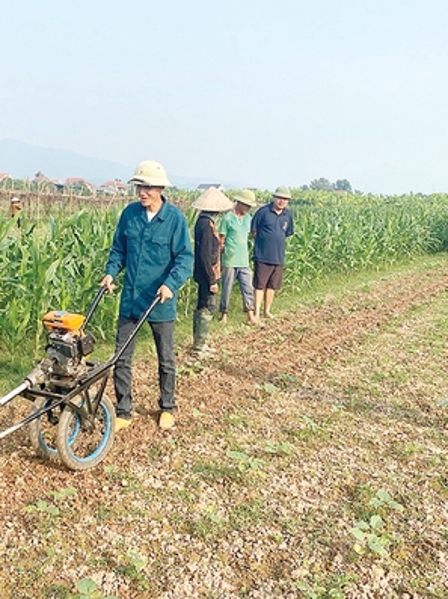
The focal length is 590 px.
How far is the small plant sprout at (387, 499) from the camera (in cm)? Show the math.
Edges: (368, 503), (403, 508)
Physical size ≈ 24.6 cm
Size in the image = sqrt((403 - 368)^2 + (508 - 503)^2) = 35 px
Distance = focal length * physical size / size in the image = 590 * 24.6 / 35 = 414.7 cm
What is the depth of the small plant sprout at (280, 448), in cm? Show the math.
Edges: (262, 450), (294, 448)
Physical size ≈ 25.8 cm
Size in the image = sqrt((294 - 262)^2 + (450 - 448)^2) = 32 px
Distance = focal length * physical size / size in the image = 590 * 25.8 / 32 = 475.7 cm
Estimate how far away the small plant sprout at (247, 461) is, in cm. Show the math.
Edges: (226, 452), (262, 467)
Physical size ≈ 29.8 cm
Size in the image = sqrt((262 - 226)^2 + (467 - 452)^2) = 39 px
Distance = focal length * physical size / size in the image = 590 * 29.8 / 39 = 450.8 cm
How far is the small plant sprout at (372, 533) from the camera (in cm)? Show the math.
Edges: (371, 515), (386, 557)
Physical size ≈ 27.9 cm
Size in the image = sqrt((386 - 371)^2 + (557 - 515)^2) = 45 px
Distance = focal length * physical size / size in the image = 590 * 27.9 / 45 = 365.8 cm
